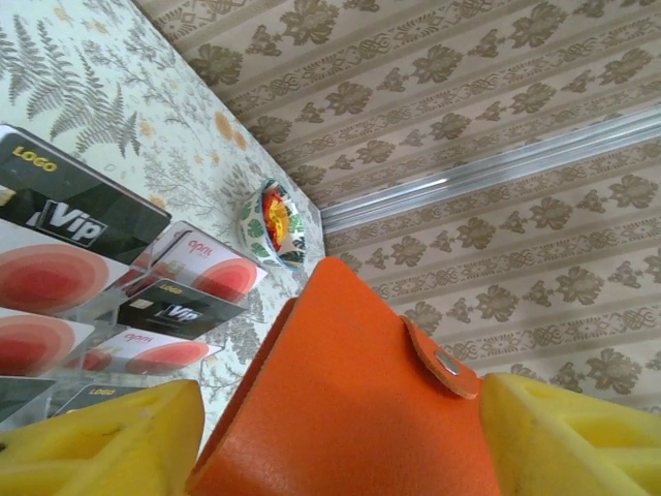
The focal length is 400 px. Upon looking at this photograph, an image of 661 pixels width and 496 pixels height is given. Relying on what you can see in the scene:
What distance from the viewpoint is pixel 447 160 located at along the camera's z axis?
777 mm

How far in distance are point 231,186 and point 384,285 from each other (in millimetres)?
394

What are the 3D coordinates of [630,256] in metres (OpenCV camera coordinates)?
(0.492, 0.013, 0.661)

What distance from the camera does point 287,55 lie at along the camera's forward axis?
0.53 meters

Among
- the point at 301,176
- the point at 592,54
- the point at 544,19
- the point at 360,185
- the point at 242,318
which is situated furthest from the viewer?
the point at 360,185

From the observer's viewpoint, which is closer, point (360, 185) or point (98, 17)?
point (98, 17)

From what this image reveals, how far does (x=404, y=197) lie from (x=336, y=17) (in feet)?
1.36

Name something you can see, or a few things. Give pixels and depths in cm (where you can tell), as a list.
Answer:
- card holder (351, 393)
- credit cards (77, 212): 18.4 cm

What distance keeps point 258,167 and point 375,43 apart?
24.3cm

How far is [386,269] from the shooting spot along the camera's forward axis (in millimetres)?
816

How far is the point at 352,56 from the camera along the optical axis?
542 millimetres

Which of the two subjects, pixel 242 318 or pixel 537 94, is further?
pixel 537 94

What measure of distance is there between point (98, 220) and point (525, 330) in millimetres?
671

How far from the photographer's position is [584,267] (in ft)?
2.23

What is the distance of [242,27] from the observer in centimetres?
48.5

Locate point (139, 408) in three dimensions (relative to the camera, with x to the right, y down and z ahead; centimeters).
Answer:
(-3.7, 3.1, 7.6)

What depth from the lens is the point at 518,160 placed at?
775 mm

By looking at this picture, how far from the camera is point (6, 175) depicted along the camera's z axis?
156 millimetres
